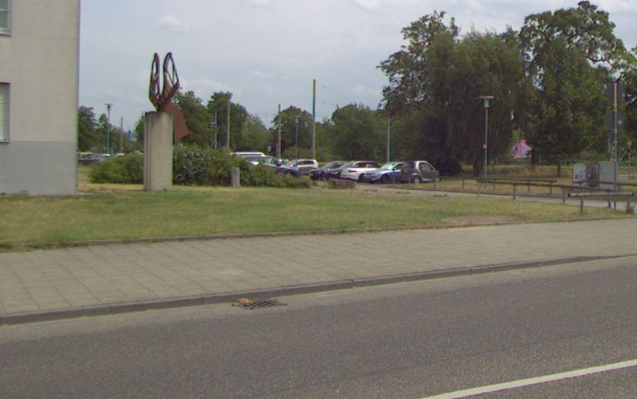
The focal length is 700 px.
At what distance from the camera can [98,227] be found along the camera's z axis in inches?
502

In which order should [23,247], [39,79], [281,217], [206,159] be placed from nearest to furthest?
[23,247] → [281,217] → [39,79] → [206,159]

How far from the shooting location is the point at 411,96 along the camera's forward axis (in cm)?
5978

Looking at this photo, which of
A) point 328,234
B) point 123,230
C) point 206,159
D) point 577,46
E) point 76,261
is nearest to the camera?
point 76,261

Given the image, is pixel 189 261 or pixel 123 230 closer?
pixel 189 261

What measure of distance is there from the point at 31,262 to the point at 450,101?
4211cm

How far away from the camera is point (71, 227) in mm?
12722

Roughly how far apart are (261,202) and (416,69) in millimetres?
44590

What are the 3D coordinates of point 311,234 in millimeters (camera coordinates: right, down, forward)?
(-102, 613, 13083)

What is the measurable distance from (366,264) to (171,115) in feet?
49.4

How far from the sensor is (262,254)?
1074 cm

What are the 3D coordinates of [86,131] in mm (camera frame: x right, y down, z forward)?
(-24840, -7188, 80507)

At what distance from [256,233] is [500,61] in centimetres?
3955

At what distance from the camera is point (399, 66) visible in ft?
198

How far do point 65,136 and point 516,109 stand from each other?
38397 millimetres

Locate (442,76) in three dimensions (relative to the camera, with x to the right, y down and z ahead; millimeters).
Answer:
(8842, -8414, 48996)

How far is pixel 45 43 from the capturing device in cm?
1988

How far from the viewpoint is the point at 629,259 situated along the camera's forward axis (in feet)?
35.3

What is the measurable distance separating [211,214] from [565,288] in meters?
8.40

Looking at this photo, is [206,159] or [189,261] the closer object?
[189,261]

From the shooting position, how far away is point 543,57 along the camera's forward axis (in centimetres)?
4787

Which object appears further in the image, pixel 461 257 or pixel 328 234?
pixel 328 234

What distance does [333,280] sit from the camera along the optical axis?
9.18 metres
